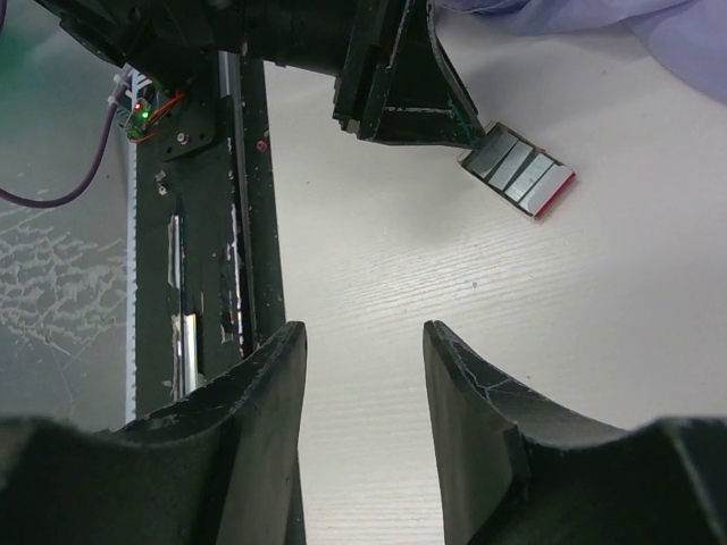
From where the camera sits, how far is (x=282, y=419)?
0.102 m

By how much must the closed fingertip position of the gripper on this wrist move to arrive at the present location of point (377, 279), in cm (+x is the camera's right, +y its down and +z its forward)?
(1.1, -1.2, 21.9)

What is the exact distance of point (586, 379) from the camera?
0.971ft

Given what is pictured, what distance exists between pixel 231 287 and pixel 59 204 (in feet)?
0.817

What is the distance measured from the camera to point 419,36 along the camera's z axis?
265 mm

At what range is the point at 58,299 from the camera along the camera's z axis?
0.501 metres

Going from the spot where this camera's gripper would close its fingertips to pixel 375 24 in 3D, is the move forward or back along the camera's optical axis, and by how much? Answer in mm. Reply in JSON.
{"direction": "forward", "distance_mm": 102}

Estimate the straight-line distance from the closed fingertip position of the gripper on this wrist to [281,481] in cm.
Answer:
5.8

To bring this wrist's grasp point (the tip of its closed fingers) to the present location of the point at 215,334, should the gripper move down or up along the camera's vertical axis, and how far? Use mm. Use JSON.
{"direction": "down", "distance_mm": 35}

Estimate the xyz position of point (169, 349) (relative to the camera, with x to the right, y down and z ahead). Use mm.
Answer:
(-168, 66, 426)

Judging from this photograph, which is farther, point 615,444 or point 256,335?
point 256,335

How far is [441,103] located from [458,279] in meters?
0.118

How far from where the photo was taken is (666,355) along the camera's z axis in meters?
0.282

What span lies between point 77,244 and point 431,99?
0.407 metres

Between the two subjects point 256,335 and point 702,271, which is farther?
point 256,335

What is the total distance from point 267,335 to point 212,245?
0.331ft

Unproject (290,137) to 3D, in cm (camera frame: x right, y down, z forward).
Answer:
(-6.5, -11.9, 43.4)

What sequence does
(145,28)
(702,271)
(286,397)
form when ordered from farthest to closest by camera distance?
(145,28)
(702,271)
(286,397)

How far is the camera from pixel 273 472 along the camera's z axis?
3.60 inches

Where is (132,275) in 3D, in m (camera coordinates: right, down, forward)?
(-0.219, 0.003, 0.466)

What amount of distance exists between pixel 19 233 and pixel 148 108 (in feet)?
0.708

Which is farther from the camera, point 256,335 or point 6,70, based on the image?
point 6,70

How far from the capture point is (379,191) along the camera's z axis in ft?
1.262

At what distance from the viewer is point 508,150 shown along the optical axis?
0.343m

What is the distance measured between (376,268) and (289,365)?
10.28 inches

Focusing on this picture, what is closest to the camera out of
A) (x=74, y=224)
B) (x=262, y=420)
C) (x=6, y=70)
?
(x=262, y=420)

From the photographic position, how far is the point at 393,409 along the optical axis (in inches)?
13.39
